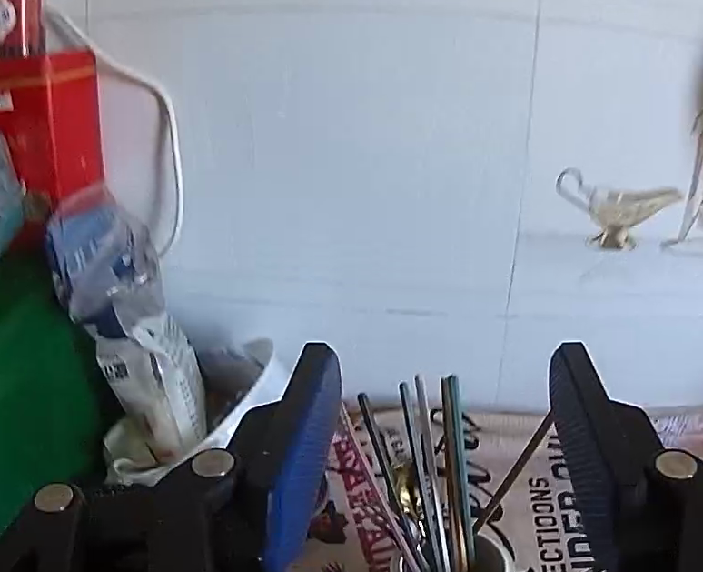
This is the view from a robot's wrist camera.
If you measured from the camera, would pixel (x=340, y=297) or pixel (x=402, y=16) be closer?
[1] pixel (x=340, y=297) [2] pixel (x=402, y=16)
[2]
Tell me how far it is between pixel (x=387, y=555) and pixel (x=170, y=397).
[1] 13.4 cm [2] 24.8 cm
[2]
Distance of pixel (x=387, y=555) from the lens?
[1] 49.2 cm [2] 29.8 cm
[1]
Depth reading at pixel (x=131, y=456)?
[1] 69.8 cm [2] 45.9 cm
[2]
